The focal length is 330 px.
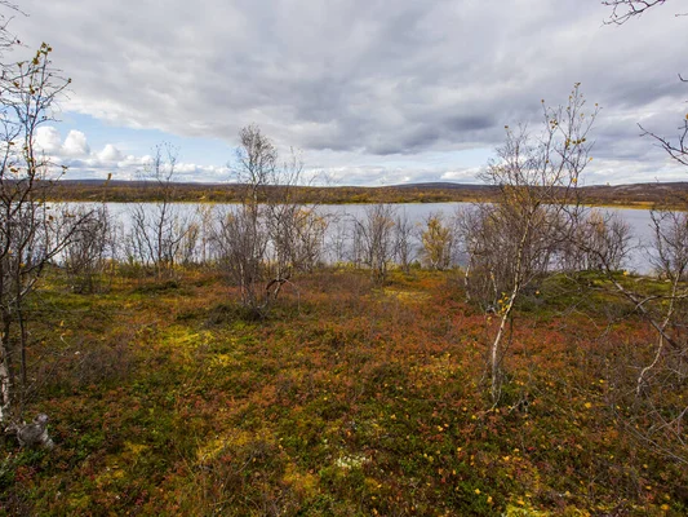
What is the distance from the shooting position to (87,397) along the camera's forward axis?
19.9ft

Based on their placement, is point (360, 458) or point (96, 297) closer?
point (360, 458)

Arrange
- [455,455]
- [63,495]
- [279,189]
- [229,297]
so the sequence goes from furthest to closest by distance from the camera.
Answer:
1. [279,189]
2. [229,297]
3. [455,455]
4. [63,495]

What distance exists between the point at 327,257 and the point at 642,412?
79.7ft

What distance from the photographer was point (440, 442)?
206 inches

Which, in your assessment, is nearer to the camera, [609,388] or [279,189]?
[609,388]

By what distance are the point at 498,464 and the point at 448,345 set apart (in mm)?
4483

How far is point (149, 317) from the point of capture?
35.0 feet

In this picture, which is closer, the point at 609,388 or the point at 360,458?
the point at 360,458

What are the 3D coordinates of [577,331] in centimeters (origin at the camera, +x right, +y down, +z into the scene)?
(760, 237, 1071)

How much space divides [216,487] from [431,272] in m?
22.8

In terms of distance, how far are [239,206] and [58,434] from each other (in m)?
9.83

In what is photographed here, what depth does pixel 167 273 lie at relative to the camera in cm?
1887

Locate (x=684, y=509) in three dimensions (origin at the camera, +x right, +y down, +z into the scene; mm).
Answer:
(4242, 3126, 4096)

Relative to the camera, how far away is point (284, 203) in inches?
560

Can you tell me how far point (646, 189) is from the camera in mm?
6764

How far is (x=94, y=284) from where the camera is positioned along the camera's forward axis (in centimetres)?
1467

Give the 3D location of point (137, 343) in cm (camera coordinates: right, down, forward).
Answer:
(-538, 220, 858)

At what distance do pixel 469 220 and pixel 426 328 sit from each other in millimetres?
7118

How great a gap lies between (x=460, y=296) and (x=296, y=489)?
1252 cm

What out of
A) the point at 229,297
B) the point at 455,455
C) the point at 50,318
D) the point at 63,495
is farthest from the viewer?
the point at 229,297

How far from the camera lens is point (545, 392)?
6.78 metres

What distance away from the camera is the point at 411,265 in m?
28.9
